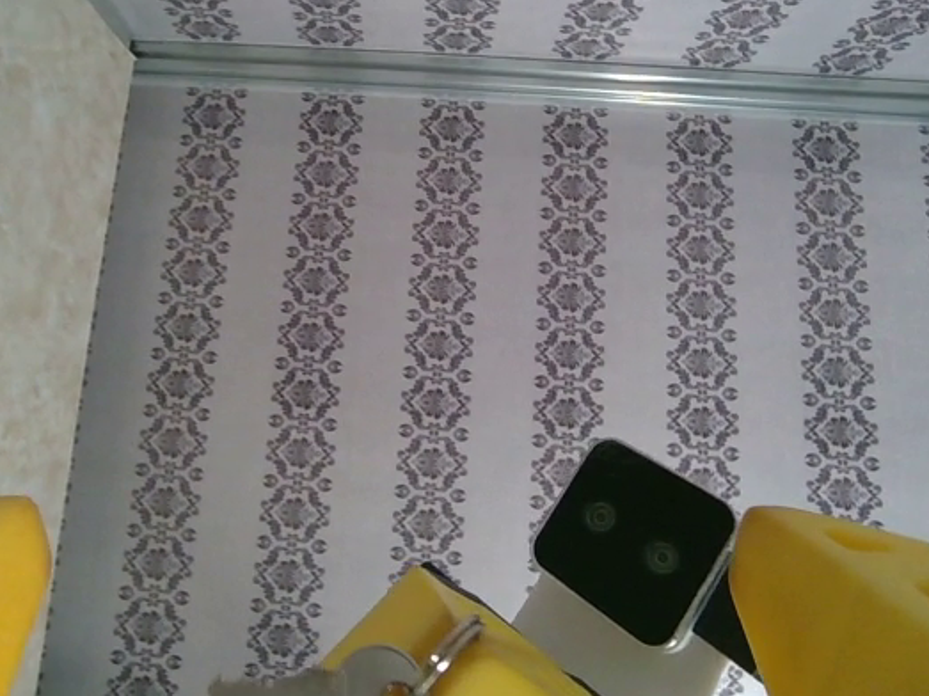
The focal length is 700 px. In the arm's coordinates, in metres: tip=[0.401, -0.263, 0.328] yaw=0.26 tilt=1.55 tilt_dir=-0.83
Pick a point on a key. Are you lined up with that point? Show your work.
Key: at (361, 673)
Spot straight below the gripper: left of the image
Offset right in the image ~ -0.026 m, ignoring height (the point only appears right of the landing spot because of the viewpoint)
Offset up in the image ~ -0.013 m
Image right, in the arm's axes = (cos(yaw), sin(yaw)) = (cos(0.26), sin(0.26)) = (0.966, 0.257)
Image up, in the arm's axes = (-sin(yaw), cos(yaw)) = (-0.257, 0.966)
Move = offset right * image right + offset up * image up = -0.026 * (0.966, 0.257) + (-0.013) * (-0.257, 0.966) = (-0.022, -0.019) m
Target = tip + move = (0.401, -0.263) + (-0.022, -0.019) = (0.379, -0.282) m
Distance to move = sqrt((-0.022)**2 + (-0.019)**2) = 0.029 m
Lined up (within 0.02 m)? 0.029 >= 0.02, so no
